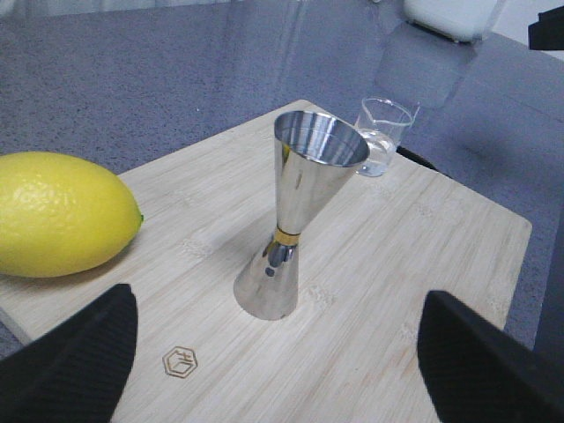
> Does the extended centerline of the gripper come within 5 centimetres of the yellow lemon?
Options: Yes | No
No
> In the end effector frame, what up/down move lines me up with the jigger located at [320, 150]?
up 1.4 centimetres
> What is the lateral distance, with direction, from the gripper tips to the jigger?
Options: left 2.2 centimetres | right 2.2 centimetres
right 2.2 centimetres
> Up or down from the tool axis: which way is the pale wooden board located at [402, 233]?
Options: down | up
down
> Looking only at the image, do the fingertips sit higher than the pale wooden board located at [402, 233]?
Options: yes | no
no
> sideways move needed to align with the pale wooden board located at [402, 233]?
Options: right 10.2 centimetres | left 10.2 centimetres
right 10.2 centimetres
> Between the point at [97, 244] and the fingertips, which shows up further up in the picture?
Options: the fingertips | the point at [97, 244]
the point at [97, 244]
